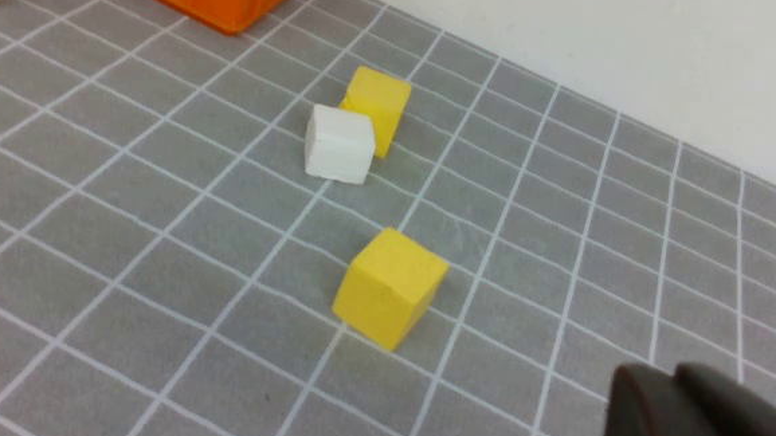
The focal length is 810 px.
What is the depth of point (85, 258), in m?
0.364
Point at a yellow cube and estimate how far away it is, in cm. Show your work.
Location: (392, 281)
Edges: (360, 331), (415, 243)
Apparent size = sqrt((415 - 360)^2 + (331 - 243)^2) = 104 px
True size: about 4.8 cm
Distance from the camera = focal length * true size / apparent size = 810 * 4.8 / 104 = 37.4 cm
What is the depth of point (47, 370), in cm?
31.8
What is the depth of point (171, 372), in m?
0.333
